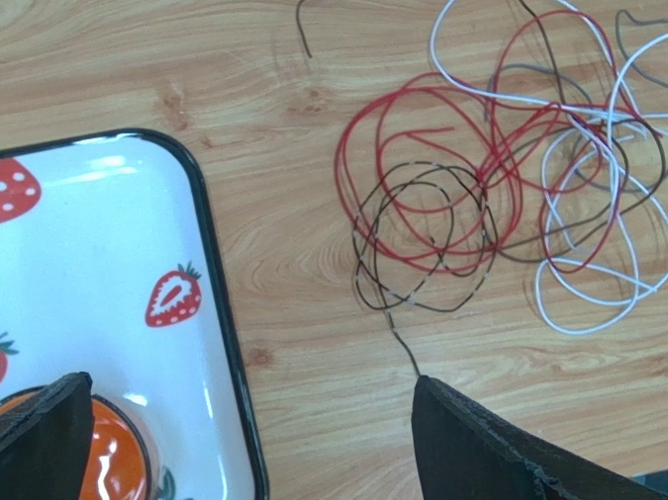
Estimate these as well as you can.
Which way should the gripper drift, right or left, to steer clear of the orange cup at (116, 491)?

right

Should a stitched panorama frame go on the left or right edge to reveal more space on the orange cup at (116, 491)'s side of the gripper?

left

